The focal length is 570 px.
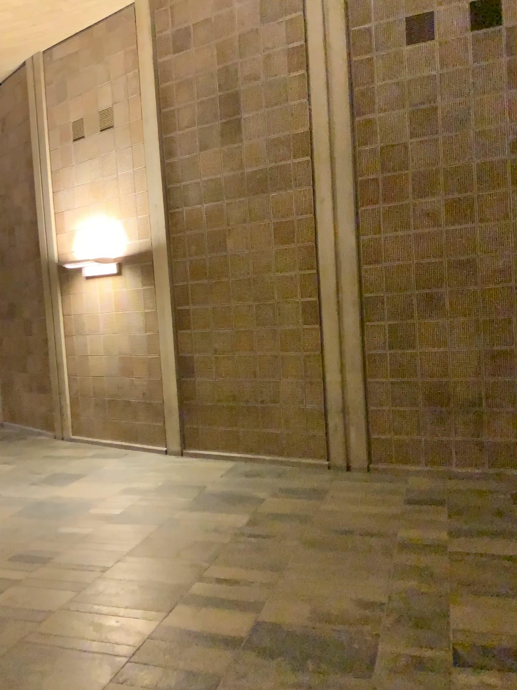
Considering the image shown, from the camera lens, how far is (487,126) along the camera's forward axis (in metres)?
4.58

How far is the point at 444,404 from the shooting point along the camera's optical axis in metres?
4.86

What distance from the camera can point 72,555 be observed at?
11.9 feet

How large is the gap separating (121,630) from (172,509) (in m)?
1.61

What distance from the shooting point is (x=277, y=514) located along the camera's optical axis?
4.14 m

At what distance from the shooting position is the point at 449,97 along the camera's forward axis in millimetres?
4707

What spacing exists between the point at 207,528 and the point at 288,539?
600 mm

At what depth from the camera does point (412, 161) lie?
484 centimetres

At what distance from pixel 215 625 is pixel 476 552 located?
1602mm

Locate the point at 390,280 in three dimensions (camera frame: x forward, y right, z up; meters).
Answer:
(4.97, 1.16, 0.50)

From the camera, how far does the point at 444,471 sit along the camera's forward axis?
4859 mm

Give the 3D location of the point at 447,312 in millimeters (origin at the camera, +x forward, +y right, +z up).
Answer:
(4805, 1594, 208)

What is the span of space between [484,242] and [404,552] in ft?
8.49

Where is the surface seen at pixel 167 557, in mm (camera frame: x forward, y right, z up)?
(3514, -556, -1354)

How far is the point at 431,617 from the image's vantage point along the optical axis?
2.70 meters

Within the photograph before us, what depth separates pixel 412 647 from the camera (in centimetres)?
248

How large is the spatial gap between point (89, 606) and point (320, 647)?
1242mm
